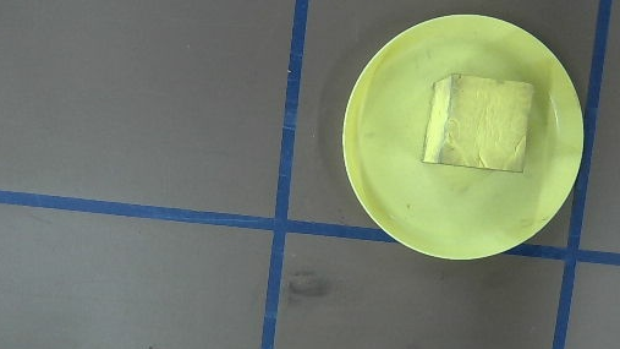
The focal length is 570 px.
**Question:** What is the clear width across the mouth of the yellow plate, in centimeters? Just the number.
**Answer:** 17.5

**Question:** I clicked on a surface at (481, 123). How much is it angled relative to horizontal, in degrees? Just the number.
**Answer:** 0

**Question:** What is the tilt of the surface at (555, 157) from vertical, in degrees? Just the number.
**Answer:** 65

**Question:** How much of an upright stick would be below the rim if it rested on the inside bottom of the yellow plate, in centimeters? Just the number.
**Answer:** 1.5

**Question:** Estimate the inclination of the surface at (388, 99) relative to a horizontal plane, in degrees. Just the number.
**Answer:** 3

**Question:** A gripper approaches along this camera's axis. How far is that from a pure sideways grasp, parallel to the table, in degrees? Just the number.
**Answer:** 88

